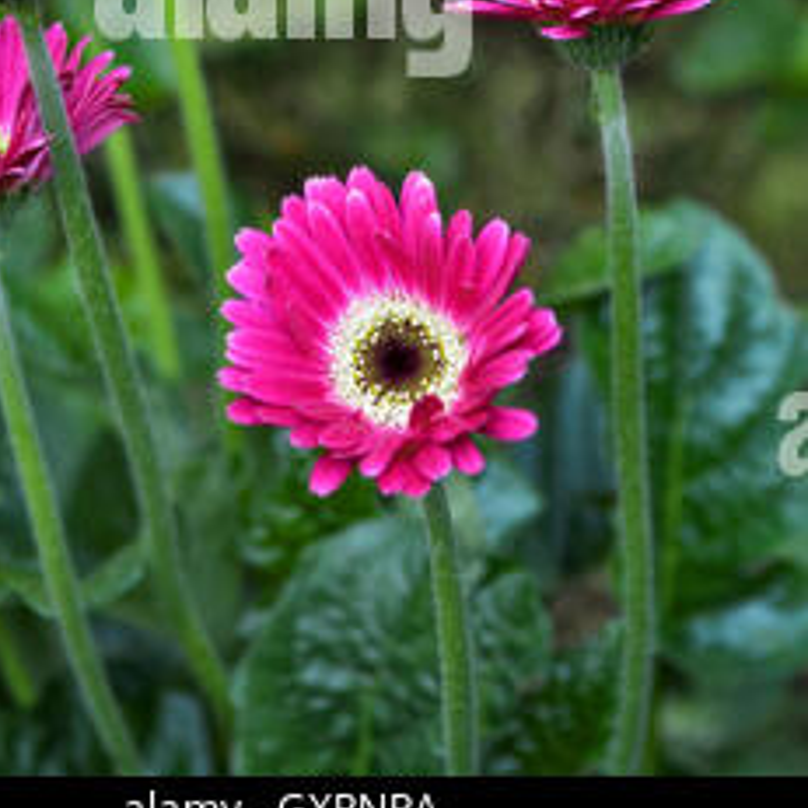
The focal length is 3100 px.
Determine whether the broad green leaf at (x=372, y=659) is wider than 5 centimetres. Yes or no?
Yes.
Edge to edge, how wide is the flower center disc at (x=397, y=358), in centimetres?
~3.0 centimetres.
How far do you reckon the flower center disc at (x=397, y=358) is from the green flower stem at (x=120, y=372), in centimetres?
~8.5 centimetres.
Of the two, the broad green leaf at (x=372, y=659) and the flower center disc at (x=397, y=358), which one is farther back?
The broad green leaf.
